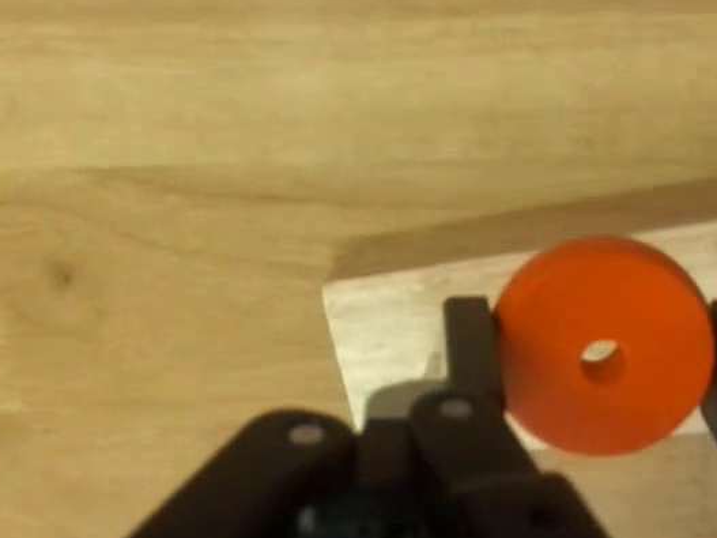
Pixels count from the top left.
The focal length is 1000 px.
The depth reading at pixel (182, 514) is 11 cm.
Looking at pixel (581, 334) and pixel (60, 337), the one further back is pixel (60, 337).
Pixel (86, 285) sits 30 cm from the camera.
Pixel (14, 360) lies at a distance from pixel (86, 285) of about 4 cm.
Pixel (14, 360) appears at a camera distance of 32 cm.
